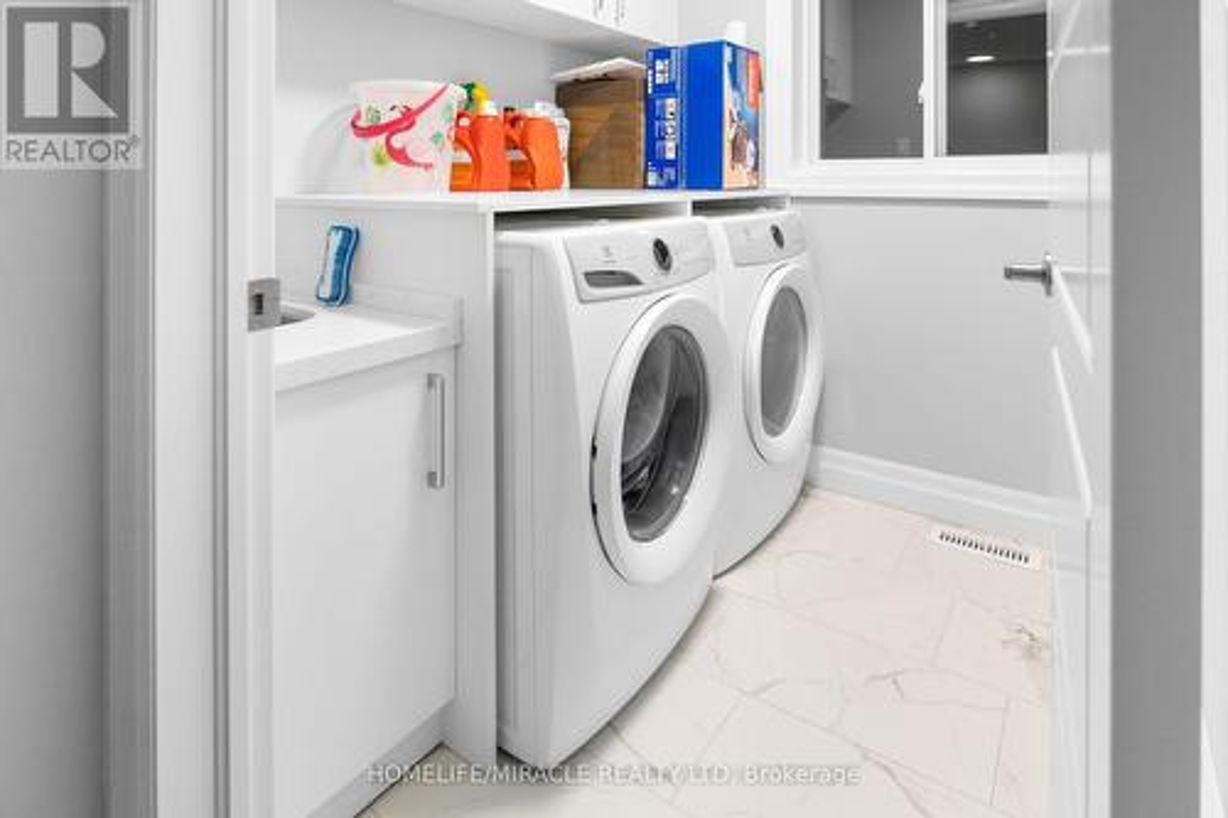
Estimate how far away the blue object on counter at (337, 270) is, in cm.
154.4
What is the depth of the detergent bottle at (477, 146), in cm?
197.0
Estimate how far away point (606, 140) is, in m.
2.408
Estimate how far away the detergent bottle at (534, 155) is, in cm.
212.9
